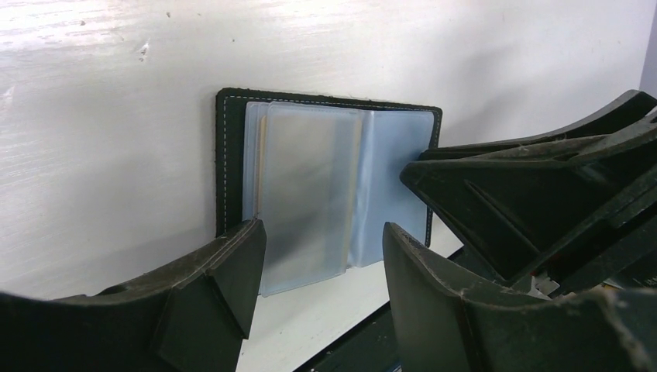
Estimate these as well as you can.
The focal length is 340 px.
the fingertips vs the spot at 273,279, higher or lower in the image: Higher.
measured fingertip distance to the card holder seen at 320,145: 4.6 centimetres.
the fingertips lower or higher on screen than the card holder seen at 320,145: Lower.
